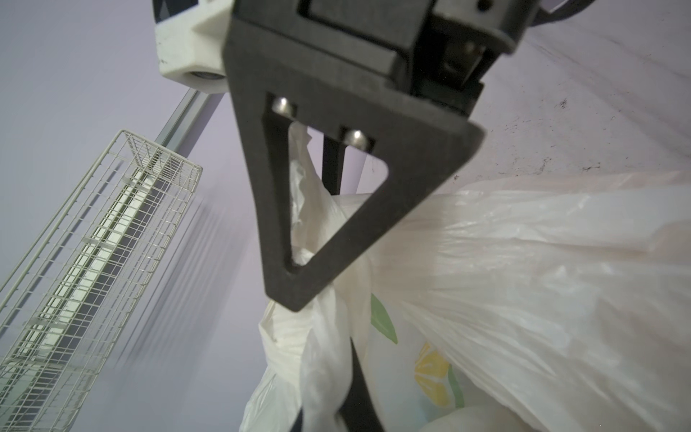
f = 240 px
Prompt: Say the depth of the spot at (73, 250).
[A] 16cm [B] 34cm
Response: [B] 34cm

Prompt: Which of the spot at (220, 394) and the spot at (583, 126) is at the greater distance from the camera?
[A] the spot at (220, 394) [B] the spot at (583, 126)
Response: [A] the spot at (220, 394)

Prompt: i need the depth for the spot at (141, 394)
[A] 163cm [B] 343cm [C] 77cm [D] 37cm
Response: [D] 37cm

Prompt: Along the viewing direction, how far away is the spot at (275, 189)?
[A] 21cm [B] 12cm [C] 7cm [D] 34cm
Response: [C] 7cm

